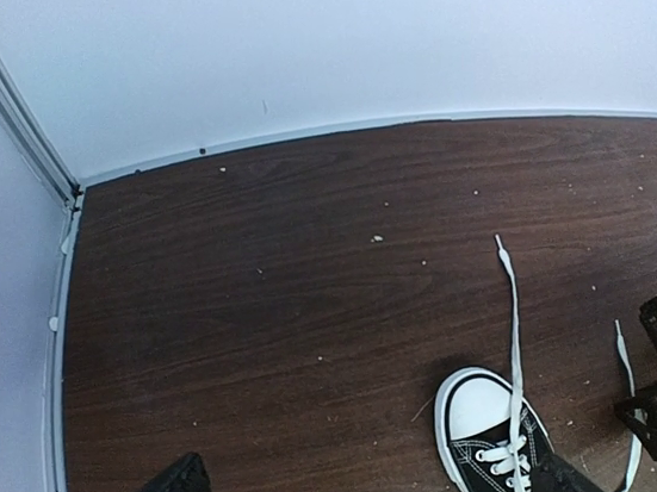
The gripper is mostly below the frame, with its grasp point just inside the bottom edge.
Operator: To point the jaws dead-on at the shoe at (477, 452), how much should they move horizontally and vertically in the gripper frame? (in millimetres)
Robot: Right 84 mm, then down 157 mm
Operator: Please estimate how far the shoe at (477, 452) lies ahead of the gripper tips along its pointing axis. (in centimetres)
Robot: 14.0 cm
